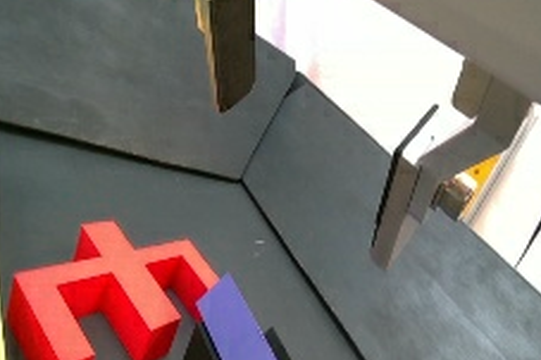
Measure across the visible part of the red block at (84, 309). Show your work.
Physical size ≈ 15.3 cm
Endpoints: (20, 343), (196, 253)
Size in the image = √((196 − 20)² + (343 − 253)²) = 198 px
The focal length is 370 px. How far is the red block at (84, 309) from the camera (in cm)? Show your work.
Depth = focal length × physical size ÷ size in the image = 370 × 15.3 ÷ 198 = 28.6 cm
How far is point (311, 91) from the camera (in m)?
0.679
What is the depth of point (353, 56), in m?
0.691
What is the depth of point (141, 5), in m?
0.500
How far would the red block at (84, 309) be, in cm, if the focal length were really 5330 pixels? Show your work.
Depth = focal length × physical size ÷ size in the image = 5330 × 15.3 ÷ 198 = 411.9 cm
